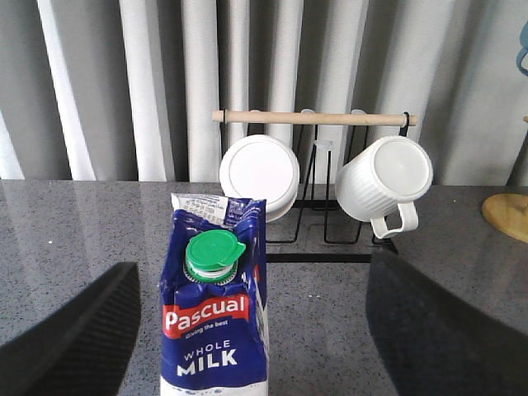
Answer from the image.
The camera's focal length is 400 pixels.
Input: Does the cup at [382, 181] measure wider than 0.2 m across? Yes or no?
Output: no
